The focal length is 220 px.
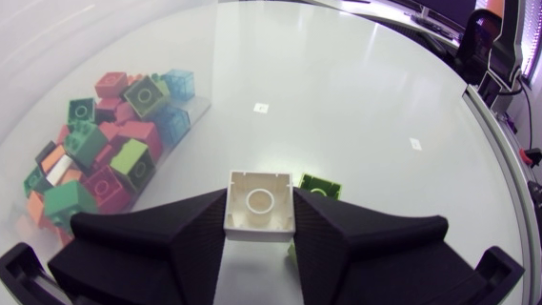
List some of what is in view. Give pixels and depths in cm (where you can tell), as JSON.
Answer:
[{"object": "white brick", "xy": [259, 206], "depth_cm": 10.4}, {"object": "container wall", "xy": [29, 85]}]

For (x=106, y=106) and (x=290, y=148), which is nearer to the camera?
(x=106, y=106)

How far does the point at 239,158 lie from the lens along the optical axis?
0.19 metres

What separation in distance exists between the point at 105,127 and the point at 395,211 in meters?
0.23

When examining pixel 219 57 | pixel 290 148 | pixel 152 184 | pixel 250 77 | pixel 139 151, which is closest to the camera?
pixel 139 151

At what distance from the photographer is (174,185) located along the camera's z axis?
0.548ft

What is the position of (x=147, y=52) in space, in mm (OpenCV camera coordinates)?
(-76, -60, 107)

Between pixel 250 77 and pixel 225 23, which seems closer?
pixel 250 77

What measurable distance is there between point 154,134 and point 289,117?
0.14 meters

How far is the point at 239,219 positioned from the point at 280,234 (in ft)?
0.07

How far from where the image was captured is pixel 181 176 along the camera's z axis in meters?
0.17

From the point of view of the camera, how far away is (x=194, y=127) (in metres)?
0.21

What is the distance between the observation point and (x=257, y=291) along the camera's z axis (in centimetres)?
12.1

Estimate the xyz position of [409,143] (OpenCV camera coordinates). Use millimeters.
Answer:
(168, -8, 223)

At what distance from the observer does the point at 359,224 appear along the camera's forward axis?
0.05 metres

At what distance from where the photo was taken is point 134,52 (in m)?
0.10

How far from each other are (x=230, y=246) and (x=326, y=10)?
2.691 ft

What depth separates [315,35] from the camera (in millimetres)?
435
